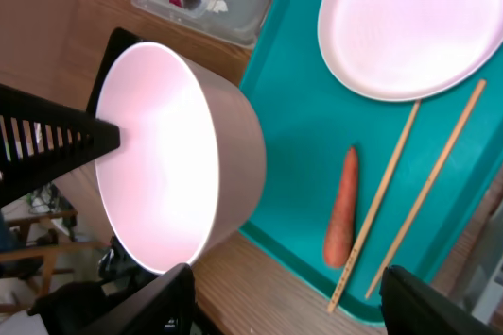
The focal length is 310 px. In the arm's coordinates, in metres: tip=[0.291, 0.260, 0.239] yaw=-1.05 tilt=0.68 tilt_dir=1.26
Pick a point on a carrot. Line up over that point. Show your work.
Carrot: pixel (339, 234)
Spot straight below the gripper: (402, 215)
Offset right in the image ≈ -0.058 m
Offset up in the image ≈ -0.021 m
Image right, in the arm's axes = (cos(yaw), sin(yaw)) = (cos(-1.05), sin(-1.05)) = (0.498, -0.867)
Image up, in the arm's axes = (-sin(yaw), cos(yaw)) = (0.867, 0.498)
Move = offset right × image right + offset up × image up = -0.058 × (0.498, -0.867) + (-0.021) × (0.867, 0.498) = (-0.047, 0.040) m
New position = tip + move = (0.291, 0.260) + (-0.047, 0.040) = (0.244, 0.300) m
Length of the move = √((-0.047)² + 0.040²) = 0.062 m
Lined up already (within 0.02 m)? 0.062 ≥ 0.02, so no
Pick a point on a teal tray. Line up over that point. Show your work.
Teal tray: pixel (319, 118)
Spot straight below the gripper: (402, 215)
Offset right in the image ≈ -0.091 m
Offset up in the image ≈ 0.108 m
Image right, in the arm's axes = (cos(yaw), sin(yaw)) = (cos(-1.05), sin(-1.05)) = (0.498, -0.867)
Image up, in the arm's axes = (-sin(yaw), cos(yaw)) = (0.867, 0.498)
Move = offset right × image right + offset up × image up = -0.091 × (0.498, -0.867) + 0.108 × (0.867, 0.498) = (0.048, 0.133) m
New position = tip + move = (0.291, 0.260) + (0.048, 0.133) = (0.339, 0.393) m
Length of the move = √(0.048² + 0.133²) = 0.141 m
Lined up already (within 0.02 m)? 0.141 ≥ 0.02, so no
